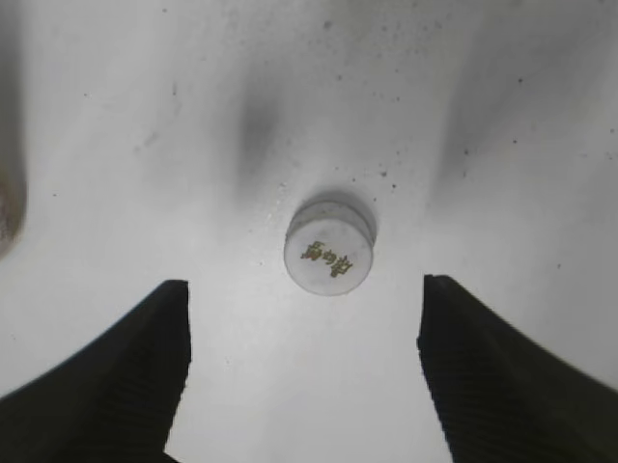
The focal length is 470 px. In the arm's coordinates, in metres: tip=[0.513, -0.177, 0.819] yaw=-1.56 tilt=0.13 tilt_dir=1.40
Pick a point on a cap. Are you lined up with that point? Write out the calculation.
Cap: at (329, 253)
Going straight down, the gripper lands at: (317, 257)
Error right in the picture ≈ 0.004 m
Error up in the picture ≈ 0.002 m
Picture right, in the arm's axes = (cos(yaw), sin(yaw)) = (cos(-1.56), sin(-1.56)) = (0.011, -1.000)
Picture up, in the arm's axes = (-sin(yaw), cos(yaw)) = (1.000, 0.011)
Move = error right × picture right + error up × picture up = 0.004 × (0.011, -1.000) + 0.002 × (1.000, 0.011) = (0.002, -0.004) m
Goal = tip + move = (0.513, -0.177) + (0.002, -0.004) = (0.515, -0.181) m
Distance to move = √(0.002² + (-0.004)²) = 0.004 m
Lined up (within 0.02 m)? 0.004 < 0.02, so yes
